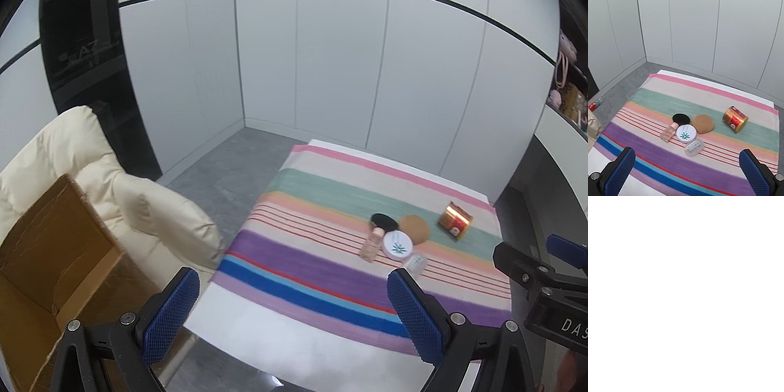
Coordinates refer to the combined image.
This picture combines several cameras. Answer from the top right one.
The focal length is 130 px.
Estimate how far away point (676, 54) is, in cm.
129.3
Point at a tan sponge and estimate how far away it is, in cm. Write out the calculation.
Position in the image: (703, 124)
Endpoints: (697, 115), (709, 132)
Apparent size = √((709 − 697)² + (132 − 115)²) = 21 px
Physical size ≈ 6.5 cm
Distance from the camera = focal length × physical size / apparent size = 130 × 6.5 / 21 = 40.2 cm
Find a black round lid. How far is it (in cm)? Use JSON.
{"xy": [680, 118], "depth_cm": 40.0}
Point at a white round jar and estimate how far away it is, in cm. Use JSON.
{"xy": [686, 134], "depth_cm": 36.2}
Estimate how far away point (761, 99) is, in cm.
47.8
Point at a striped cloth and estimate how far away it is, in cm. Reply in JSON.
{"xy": [664, 162], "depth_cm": 32.3}
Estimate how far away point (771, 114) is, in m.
0.426
